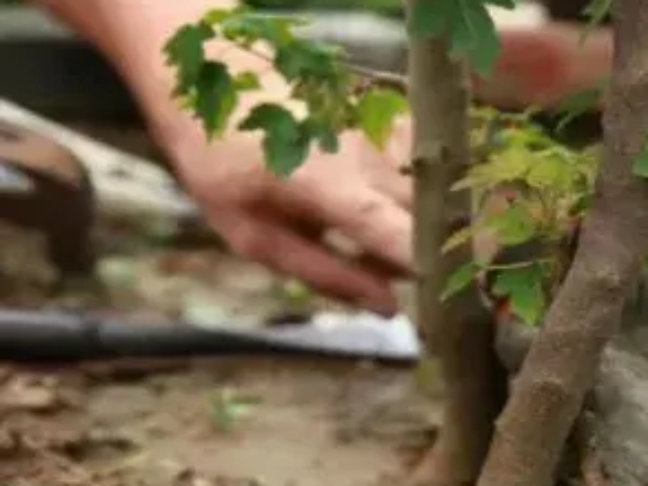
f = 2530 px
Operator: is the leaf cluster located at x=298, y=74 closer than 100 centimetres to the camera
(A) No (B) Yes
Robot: (B)
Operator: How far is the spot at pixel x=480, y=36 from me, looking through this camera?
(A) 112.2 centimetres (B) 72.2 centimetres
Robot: (B)
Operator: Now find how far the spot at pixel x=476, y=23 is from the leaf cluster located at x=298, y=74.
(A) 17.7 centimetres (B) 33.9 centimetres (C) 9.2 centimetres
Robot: (C)
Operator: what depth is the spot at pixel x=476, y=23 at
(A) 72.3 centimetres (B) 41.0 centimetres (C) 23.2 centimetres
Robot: (A)
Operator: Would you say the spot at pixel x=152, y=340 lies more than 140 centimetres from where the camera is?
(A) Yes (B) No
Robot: (B)
